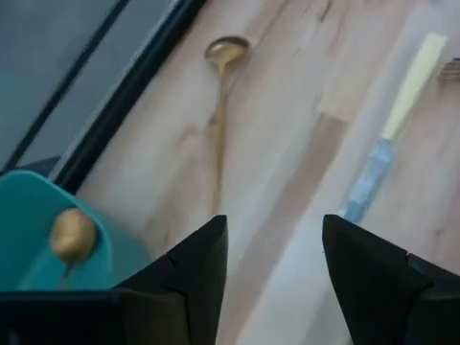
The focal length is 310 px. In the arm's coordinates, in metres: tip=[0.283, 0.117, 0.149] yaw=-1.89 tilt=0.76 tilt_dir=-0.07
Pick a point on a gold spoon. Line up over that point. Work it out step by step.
Gold spoon: at (73, 231)
Where the gripper would land: (306, 269)
Error right in the picture ≈ -0.211 m
Error up in the picture ≈ 0.037 m
Picture right, in the arm's axes = (cos(yaw), sin(yaw)) = (cos(-1.89), sin(-1.89)) = (-0.314, -0.949)
Picture up, in the arm's axes = (-sin(yaw), cos(yaw)) = (0.949, -0.314)
Move = error right · picture right + error up · picture up = -0.211 · (-0.314, -0.949) + 0.037 · (0.949, -0.314) = (0.101, 0.189) m
New position = tip + move = (0.283, 0.117) + (0.101, 0.189) = (0.384, 0.306) m
Distance to move = √(0.101² + 0.189²) = 0.214 m
Lined up before the move (within 0.02 m)? 0.214 ≥ 0.02, so no
